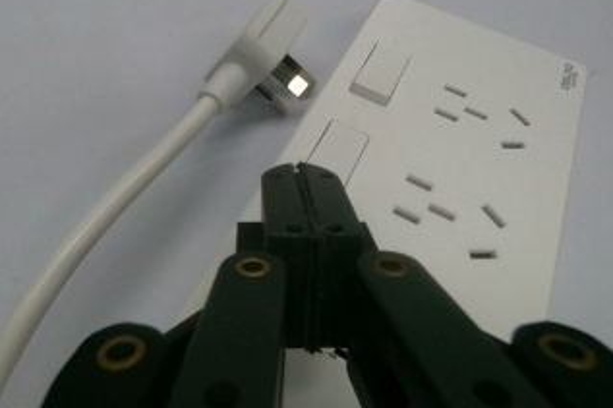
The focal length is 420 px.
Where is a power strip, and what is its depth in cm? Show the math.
Location: (439, 124)
Edge pixels: (336, 71), (562, 217)
Size in pixels = √((562 - 336)² + (217 - 71)²) = 269 px
True size ≈ 8.5 cm
Distance = focal length × true size / size in pixels = 420 × 8.5 / 269 = 13.3 cm
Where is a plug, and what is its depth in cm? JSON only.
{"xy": [258, 58], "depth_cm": 14.4}
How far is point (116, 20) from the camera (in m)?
0.195
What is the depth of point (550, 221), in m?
0.126
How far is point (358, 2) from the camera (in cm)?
21.2
